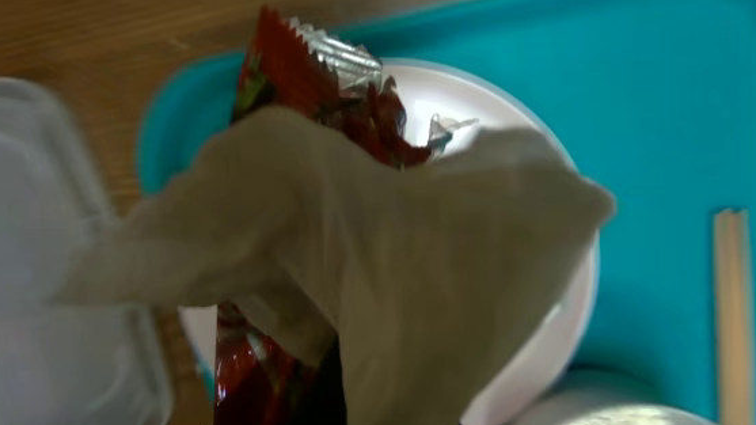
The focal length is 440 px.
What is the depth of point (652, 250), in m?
0.207
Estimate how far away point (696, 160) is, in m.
0.199
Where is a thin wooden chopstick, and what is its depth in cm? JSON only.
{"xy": [734, 333], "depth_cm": 21.4}
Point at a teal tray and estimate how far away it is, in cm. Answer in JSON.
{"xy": [648, 50], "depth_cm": 18.9}
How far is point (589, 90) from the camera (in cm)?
19.2
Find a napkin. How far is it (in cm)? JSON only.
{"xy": [440, 295], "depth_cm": 9.7}
